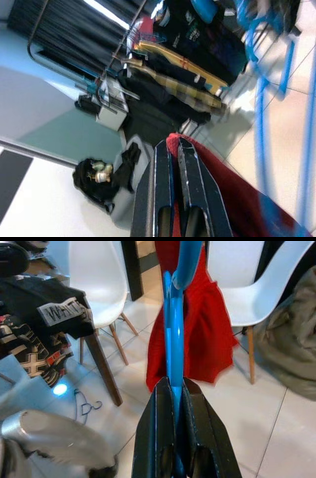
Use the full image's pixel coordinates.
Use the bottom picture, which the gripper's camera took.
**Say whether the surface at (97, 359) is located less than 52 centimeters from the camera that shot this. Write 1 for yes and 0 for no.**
0

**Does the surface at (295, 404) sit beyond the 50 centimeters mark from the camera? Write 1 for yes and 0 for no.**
1

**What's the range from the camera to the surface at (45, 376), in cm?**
65.9 centimeters

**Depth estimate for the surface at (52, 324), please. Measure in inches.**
23.9 inches

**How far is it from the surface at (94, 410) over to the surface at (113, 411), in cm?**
11.6 centimeters

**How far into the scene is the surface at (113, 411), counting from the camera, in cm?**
114.5 centimeters

